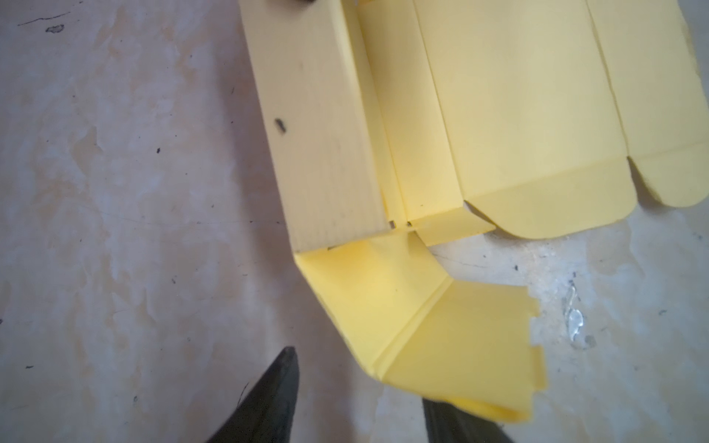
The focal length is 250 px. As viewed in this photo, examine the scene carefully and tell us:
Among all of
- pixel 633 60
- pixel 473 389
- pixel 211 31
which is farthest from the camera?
pixel 211 31

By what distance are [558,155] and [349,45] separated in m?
0.156

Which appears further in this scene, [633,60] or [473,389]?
[633,60]

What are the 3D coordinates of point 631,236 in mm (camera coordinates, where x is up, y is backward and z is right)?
(-10, -151, 164)

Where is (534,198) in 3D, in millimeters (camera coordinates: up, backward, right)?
(12, -159, 111)

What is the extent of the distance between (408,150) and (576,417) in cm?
17.4

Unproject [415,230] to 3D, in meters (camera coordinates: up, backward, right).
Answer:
(-0.008, -0.167, 0.037)

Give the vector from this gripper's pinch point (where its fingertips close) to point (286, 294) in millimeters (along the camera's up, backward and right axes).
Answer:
(2, -78, -50)

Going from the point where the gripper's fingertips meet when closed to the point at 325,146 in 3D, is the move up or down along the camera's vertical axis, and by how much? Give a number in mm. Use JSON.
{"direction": "up", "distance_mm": 73}

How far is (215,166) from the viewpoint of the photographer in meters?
0.199

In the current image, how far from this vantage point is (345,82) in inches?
2.94

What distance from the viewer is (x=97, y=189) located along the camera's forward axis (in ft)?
0.689

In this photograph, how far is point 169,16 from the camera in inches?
9.25

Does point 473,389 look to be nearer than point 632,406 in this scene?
Yes

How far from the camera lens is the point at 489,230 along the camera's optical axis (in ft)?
0.532

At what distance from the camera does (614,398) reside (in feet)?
0.452

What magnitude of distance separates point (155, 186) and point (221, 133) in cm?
6.7

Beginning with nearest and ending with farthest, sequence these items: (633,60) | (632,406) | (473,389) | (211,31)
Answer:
(473,389) → (632,406) → (633,60) → (211,31)

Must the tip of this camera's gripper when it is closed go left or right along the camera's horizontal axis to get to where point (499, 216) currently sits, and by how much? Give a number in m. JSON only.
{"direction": "right", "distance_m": 0.090}

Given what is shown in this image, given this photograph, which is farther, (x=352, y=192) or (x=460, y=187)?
(x=460, y=187)

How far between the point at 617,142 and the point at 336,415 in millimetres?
236

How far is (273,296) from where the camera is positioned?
17.4 cm

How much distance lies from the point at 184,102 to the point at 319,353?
8.72 inches

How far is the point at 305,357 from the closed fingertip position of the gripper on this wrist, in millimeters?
85

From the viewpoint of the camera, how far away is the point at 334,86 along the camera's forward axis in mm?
77

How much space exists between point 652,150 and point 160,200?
13.47 inches

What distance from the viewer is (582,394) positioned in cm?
14.0
